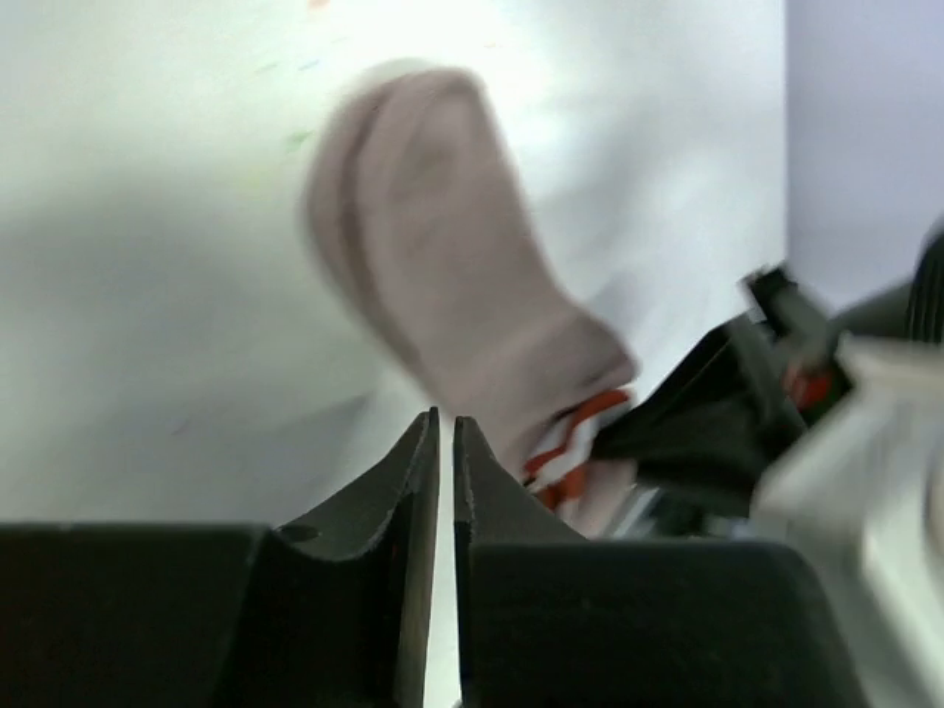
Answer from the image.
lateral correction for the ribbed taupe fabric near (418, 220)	Left.
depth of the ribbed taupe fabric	0.189 meters.
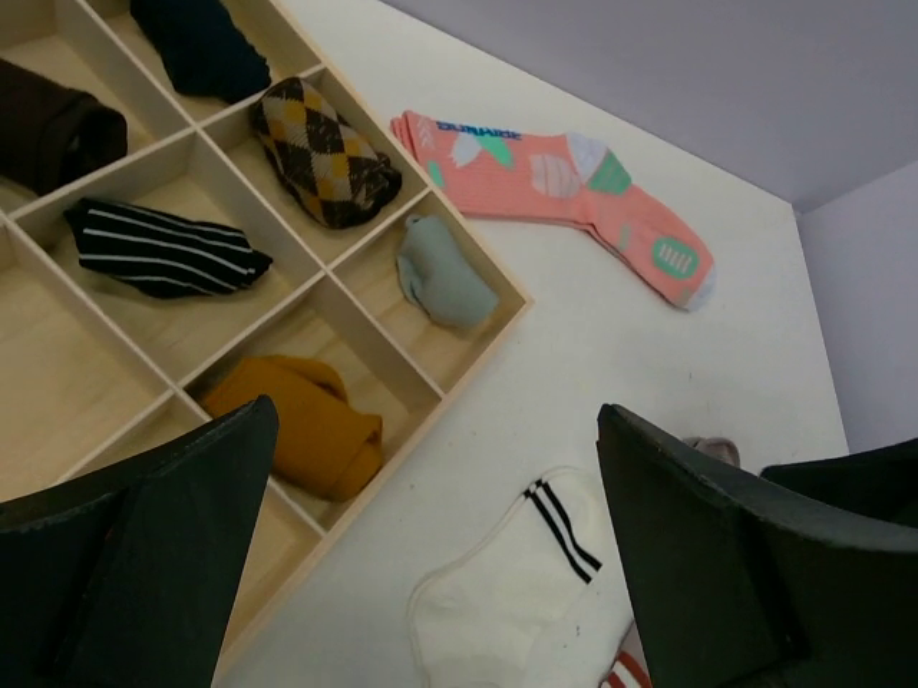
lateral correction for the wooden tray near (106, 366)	Left.
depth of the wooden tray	0.303 meters.
